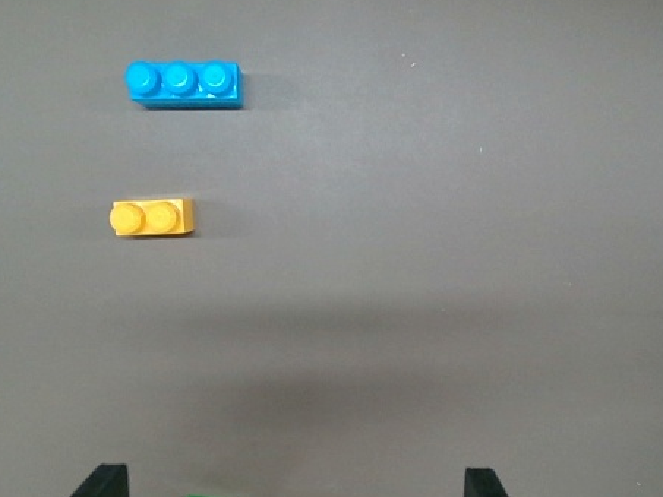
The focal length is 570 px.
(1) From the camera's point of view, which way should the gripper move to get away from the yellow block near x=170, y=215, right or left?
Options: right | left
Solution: right
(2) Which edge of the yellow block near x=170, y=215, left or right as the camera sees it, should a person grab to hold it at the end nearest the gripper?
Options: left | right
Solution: right
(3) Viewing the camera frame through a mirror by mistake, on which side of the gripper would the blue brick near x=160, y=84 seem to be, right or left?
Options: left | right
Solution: right
